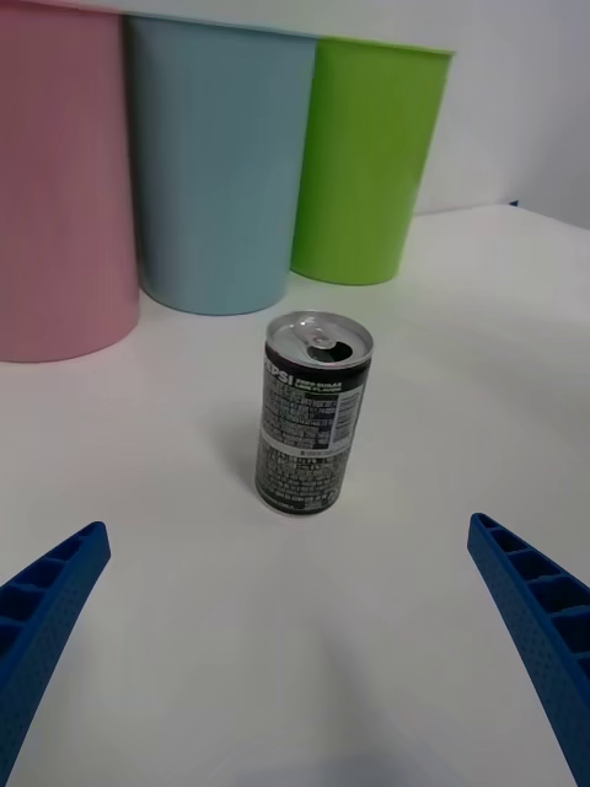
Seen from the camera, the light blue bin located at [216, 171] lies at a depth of 37.7 cm.
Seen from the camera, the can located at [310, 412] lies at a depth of 22.5 cm.
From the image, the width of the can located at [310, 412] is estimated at 4.9 cm.
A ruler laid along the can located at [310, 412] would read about 11.1 cm.
